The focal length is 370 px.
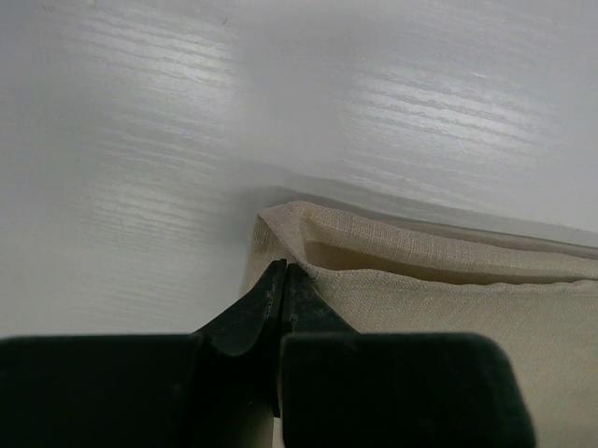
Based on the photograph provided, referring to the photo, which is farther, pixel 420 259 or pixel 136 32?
pixel 420 259

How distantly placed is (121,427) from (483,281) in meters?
0.174

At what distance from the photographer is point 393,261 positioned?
0.161 metres

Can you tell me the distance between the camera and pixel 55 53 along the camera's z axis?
0.131m

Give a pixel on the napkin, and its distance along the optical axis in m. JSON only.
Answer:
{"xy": [448, 309], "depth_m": 0.175}

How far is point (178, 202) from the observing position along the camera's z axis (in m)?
0.155

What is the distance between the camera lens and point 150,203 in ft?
0.506

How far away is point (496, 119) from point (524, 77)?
18mm

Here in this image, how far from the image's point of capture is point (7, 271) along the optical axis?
6.37 inches

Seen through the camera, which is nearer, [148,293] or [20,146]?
[20,146]

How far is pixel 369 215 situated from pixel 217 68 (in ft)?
0.283

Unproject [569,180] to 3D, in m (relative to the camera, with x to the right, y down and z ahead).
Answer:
(0.121, -0.022, 0.163)

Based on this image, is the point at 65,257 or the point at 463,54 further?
the point at 65,257

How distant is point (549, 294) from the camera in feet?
0.575

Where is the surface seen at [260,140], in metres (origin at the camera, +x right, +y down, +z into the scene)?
(-0.017, -0.036, 0.147)

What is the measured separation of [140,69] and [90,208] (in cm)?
6.2

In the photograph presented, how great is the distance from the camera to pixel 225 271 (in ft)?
0.554

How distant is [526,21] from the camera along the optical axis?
138 millimetres
